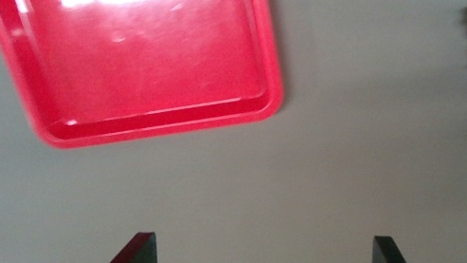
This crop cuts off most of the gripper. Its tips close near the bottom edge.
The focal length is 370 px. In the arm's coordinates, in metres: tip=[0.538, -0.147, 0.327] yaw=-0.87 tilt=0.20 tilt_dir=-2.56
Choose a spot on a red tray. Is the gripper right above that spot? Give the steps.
Red tray: pixel (128, 13)
Spot straight below the gripper: (285, 92)
Gap right in the image ~ -0.193 m
Gap up in the image ~ 0.106 m
Image right, in the arm's axes = (cos(yaw), sin(yaw)) = (cos(-0.87), sin(-0.87)) = (0.645, -0.764)
Image up, in the arm's axes = (-sin(yaw), cos(yaw)) = (0.764, 0.645)
Move = gap right * image right + gap up * image up = -0.193 * (0.645, -0.764) + 0.106 * (0.764, 0.645) = (-0.044, 0.216) m
Goal = tip + move = (0.538, -0.147) + (-0.044, 0.216) = (0.494, 0.069) m
Length of the move = sqrt((-0.044)**2 + 0.216**2) = 0.220 m
Lined up (within 0.02 m)? 0.220 >= 0.02, so no
